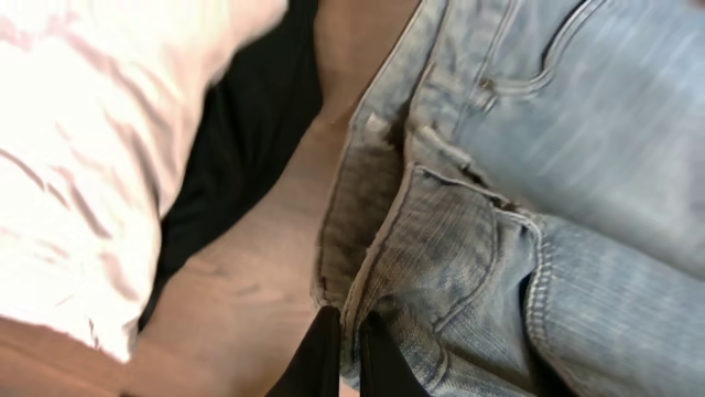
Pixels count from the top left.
distance from the point at <192, 369> to the black garment at <248, 143>? [inches] Number only.
10.3
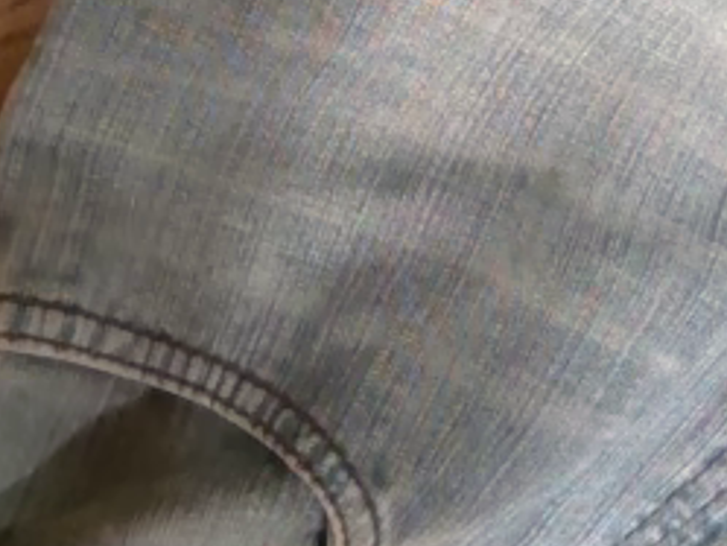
distance from the shorts at <556, 223> to the point at <392, 436>? [inches] Number only.
2.2
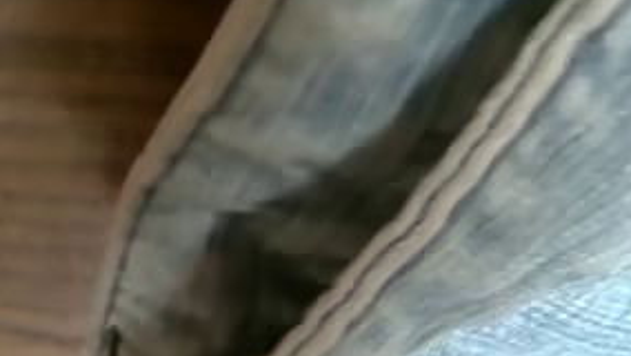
distance from the point at <58, 34> to the point at <545, 354>? [inches] Number only.
4.6
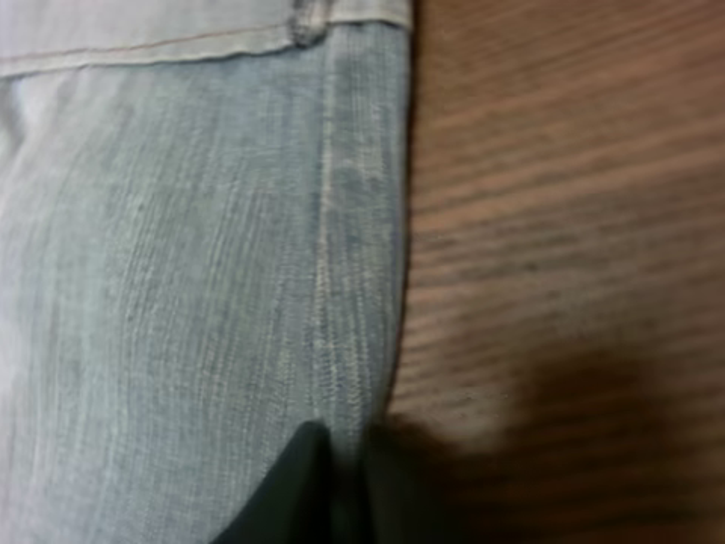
distance from the shorts at <138, 272> to the point at <159, 355>? [inches] Number only.
0.9
